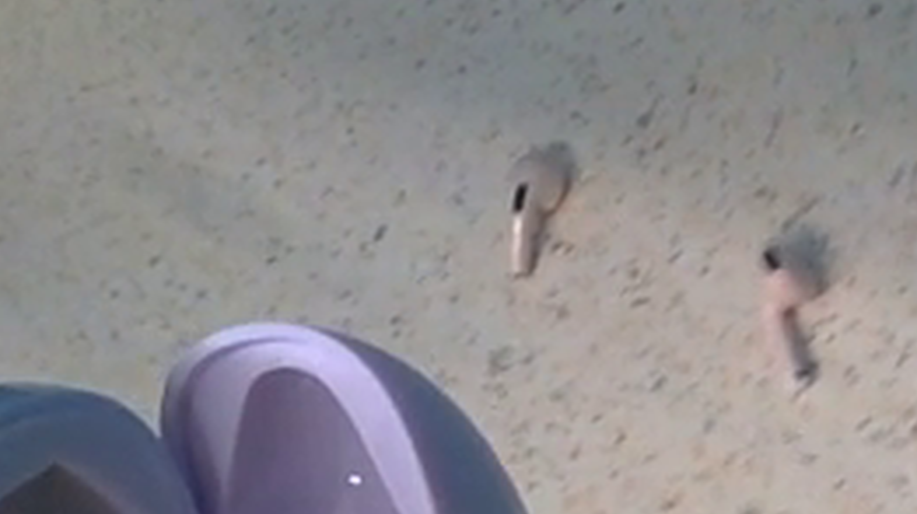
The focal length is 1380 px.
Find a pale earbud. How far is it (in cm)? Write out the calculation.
Position in the image: (544, 173)
Endpoints: (540, 148), (540, 250)
Size in the image = 250 - 148 = 102 px
Physical size ≈ 2.6 cm
Distance from the camera = focal length · physical size / size in the image = 1380 · 2.6 / 102 = 35.2 cm
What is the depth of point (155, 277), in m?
0.442
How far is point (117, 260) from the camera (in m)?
0.457
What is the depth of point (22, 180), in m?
0.510
